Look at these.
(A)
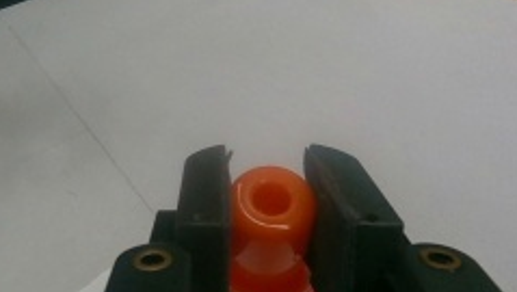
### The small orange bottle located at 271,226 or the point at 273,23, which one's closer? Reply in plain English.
When the point at 273,23 and the small orange bottle located at 271,226 are compared by distance to the camera, the closer is the small orange bottle located at 271,226.

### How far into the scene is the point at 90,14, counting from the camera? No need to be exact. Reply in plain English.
The distance from the camera to the point at 90,14 comes out to 40 centimetres.

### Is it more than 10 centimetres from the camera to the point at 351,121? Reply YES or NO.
YES

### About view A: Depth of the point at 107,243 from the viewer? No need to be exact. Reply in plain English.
The point at 107,243 sits 21 centimetres from the camera.

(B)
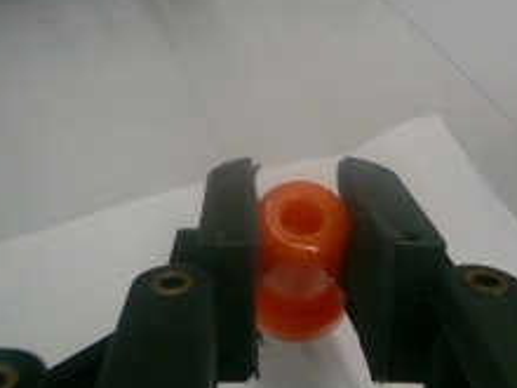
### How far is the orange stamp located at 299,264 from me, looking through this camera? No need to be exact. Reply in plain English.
In this image, the depth of the orange stamp located at 299,264 is roughly 9 centimetres.

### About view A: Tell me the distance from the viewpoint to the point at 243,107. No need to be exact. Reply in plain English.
The range from the camera to the point at 243,107 is 28 centimetres.

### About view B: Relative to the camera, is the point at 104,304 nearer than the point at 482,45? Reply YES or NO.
YES

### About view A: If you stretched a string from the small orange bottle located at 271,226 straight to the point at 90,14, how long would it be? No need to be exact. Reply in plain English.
Measured in 3D, the distance from the small orange bottle located at 271,226 to the point at 90,14 is 37 centimetres.

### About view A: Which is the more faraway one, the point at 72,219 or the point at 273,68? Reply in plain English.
Of the two, the point at 72,219 and the point at 273,68, the farther is the point at 273,68.

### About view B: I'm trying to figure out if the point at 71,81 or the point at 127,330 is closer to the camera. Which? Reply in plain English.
When the point at 71,81 and the point at 127,330 are compared by distance to the camera, the closer is the point at 127,330.

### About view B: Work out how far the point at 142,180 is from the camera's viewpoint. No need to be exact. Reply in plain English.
The depth of the point at 142,180 is 17 centimetres.

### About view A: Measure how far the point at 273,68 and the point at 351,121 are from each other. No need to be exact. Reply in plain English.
The Euclidean distance from the point at 273,68 to the point at 351,121 measures 8 centimetres.

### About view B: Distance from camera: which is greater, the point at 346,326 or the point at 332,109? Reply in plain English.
Of the pair the point at 346,326 and the point at 332,109, the one farther out is the point at 332,109.

